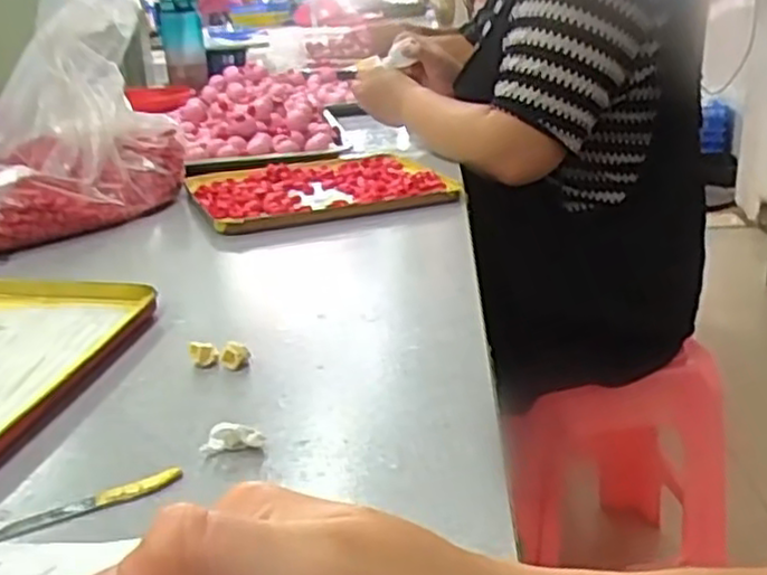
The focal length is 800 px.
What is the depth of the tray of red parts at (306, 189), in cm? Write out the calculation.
Edges: (197, 207), (439, 173)
Physical size ≈ 25.9 cm
Size in pixels = sqrt((439 - 197)^2 + (207 - 173)^2) = 244 px
Depth = focal length * physical size / size in pixels = 800 * 25.9 / 244 = 84.9 cm
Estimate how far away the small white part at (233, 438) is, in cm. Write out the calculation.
Edges: (200, 447), (265, 440)
Physical size ≈ 3.1 cm
Size in pixels = sqrt((265 - 200)^2 + (447 - 440)^2) = 65 px
Depth = focal length * physical size / size in pixels = 800 * 3.1 / 65 = 38.2 cm
